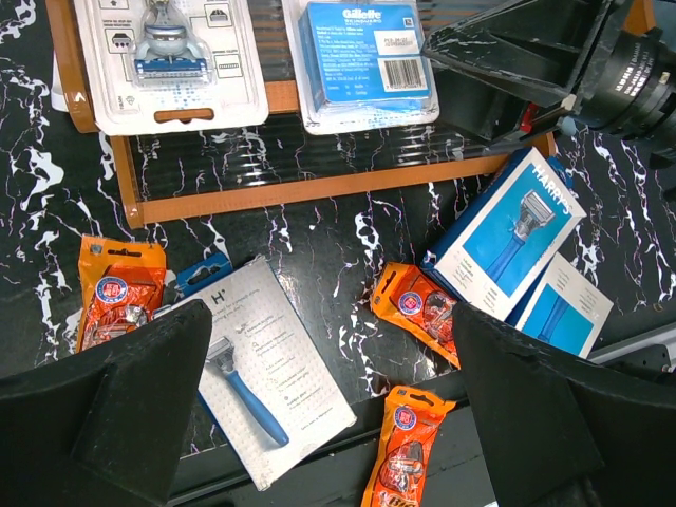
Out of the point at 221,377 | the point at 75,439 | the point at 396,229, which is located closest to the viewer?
the point at 75,439

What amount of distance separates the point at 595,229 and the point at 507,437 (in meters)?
0.570

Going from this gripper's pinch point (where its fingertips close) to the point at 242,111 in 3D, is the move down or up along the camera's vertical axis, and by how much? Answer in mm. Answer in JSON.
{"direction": "up", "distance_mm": 114}

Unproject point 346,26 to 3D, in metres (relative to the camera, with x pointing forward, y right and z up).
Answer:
(0.274, 0.005, 0.155)

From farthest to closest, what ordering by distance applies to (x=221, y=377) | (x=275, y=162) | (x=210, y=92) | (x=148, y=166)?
(x=275, y=162) → (x=148, y=166) → (x=221, y=377) → (x=210, y=92)

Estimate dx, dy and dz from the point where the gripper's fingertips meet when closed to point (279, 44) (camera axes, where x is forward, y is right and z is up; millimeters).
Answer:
(130, -39, 165)

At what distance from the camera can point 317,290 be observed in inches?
17.40

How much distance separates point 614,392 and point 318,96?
251mm

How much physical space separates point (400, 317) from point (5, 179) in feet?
1.304

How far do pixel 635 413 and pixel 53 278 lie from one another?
431 mm

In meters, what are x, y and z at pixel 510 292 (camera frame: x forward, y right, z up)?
(0.476, 0.198, -0.040)

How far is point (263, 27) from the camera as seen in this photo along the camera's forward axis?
0.277m

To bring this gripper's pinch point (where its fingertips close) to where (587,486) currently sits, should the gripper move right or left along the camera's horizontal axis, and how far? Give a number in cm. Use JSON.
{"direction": "right", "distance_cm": 4.7}

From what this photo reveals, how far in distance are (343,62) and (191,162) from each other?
8.22 inches

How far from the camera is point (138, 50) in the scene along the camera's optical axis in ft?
0.790

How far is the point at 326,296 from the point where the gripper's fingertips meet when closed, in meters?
0.297

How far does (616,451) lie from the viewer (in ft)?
0.214

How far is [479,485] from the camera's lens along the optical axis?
47.7cm

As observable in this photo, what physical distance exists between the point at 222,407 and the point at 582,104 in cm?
35.8

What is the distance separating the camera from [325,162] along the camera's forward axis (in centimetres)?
45.6

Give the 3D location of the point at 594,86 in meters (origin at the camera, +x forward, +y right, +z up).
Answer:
(0.229, 0.143, 0.097)

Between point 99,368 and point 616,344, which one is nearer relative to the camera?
point 99,368

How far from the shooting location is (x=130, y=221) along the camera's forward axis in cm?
36.1

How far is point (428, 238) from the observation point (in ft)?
1.604

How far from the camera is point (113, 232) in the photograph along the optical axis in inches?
15.20

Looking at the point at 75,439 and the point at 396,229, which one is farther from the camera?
the point at 396,229

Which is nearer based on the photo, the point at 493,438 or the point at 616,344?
the point at 493,438
